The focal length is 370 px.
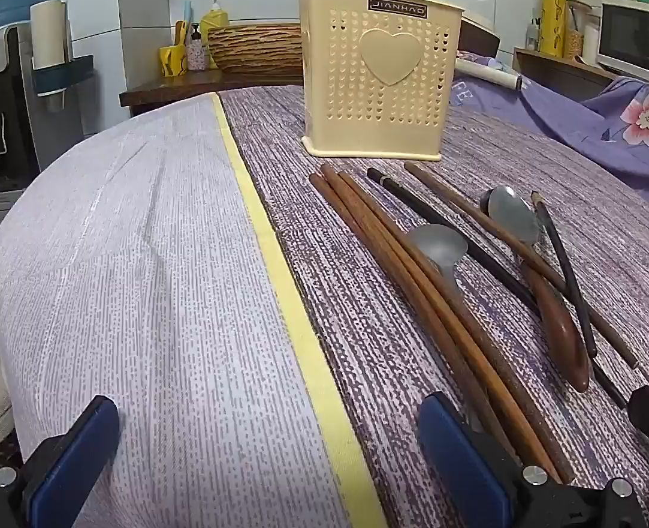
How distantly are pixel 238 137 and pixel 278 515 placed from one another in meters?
0.35

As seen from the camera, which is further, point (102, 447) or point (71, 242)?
point (71, 242)

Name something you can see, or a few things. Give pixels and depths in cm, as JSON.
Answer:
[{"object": "cream perforated utensil holder", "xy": [378, 75], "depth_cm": 28.8}, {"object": "wooden spoon", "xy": [560, 330], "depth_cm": 13.6}]

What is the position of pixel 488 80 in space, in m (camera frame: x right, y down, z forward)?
(0.425, -0.456, 0.778)

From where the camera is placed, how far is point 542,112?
0.74 m

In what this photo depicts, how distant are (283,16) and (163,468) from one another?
53.26 inches

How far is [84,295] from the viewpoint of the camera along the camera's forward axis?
152 mm

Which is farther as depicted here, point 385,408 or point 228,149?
point 228,149

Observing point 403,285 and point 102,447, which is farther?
point 403,285

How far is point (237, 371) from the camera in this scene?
0.13 m

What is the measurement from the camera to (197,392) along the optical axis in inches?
4.60

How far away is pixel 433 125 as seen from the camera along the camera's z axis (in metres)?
0.32

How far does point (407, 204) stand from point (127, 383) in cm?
20.5

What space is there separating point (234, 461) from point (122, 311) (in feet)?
0.29

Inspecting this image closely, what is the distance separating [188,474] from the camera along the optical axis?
92 mm

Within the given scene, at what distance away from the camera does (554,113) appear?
0.74 meters

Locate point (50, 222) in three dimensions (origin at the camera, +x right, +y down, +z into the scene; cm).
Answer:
(-19.4, -3.4, 21.0)

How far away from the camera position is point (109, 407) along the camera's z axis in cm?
9.5
